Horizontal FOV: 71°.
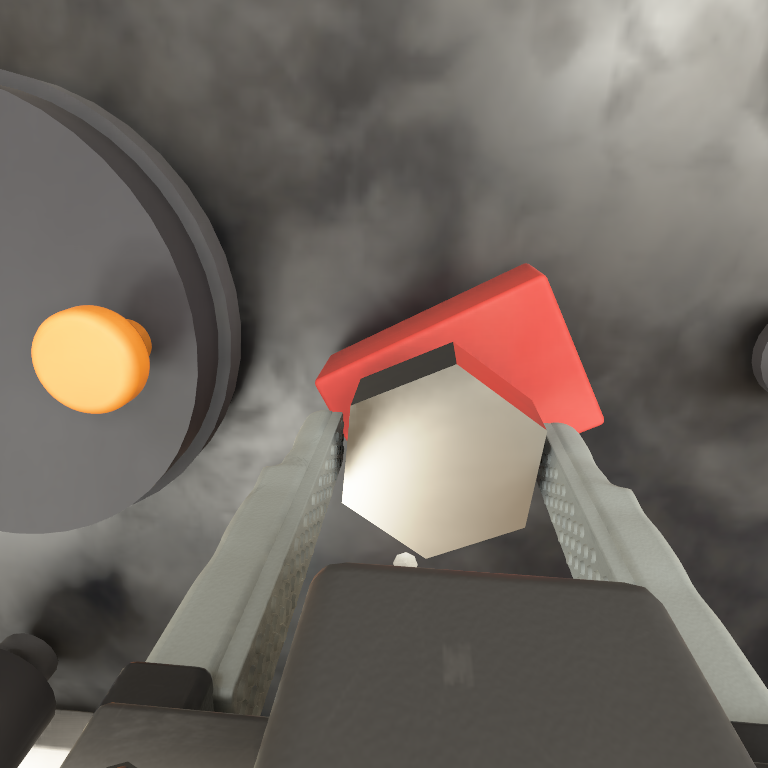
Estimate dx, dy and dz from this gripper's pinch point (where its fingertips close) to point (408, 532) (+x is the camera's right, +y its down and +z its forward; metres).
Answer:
(-0.010, 0.025, -0.014)

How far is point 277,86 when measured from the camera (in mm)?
195

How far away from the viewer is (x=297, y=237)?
213 millimetres

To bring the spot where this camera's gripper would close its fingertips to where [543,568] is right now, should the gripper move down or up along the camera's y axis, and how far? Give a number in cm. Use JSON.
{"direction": "down", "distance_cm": 7.1}

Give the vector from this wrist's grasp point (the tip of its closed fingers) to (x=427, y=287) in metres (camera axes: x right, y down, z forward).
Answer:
(0.001, -0.057, 0.049)

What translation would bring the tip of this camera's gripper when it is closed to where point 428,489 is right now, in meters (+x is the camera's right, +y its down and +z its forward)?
(-0.005, 0.011, -0.019)

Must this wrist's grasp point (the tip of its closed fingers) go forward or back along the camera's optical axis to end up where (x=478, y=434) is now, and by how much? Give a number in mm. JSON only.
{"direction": "back", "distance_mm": 26}

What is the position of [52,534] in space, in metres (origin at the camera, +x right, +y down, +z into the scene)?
(-0.170, 0.077, 0.273)

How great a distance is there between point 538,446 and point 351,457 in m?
0.050

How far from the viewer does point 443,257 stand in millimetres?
211

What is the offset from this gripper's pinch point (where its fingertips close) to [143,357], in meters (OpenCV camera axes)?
(-0.093, -0.026, 0.000)

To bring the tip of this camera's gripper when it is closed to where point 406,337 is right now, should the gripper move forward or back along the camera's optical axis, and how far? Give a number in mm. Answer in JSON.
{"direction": "forward", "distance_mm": 22}

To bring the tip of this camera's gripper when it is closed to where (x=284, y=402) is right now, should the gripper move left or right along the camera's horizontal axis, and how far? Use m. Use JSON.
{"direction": "left", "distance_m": 0.061}

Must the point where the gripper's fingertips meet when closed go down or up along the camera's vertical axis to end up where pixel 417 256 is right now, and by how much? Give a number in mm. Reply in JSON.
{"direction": "up", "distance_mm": 69}

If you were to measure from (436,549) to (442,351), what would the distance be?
0.057 m

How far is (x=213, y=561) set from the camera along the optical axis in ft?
0.319

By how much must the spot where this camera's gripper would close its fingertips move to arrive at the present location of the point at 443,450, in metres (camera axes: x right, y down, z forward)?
(-0.001, 0.000, -0.023)

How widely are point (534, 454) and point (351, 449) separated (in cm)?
4.9

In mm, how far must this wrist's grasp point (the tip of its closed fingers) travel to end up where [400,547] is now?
111

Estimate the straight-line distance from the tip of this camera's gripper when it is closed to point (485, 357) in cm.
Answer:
3.9
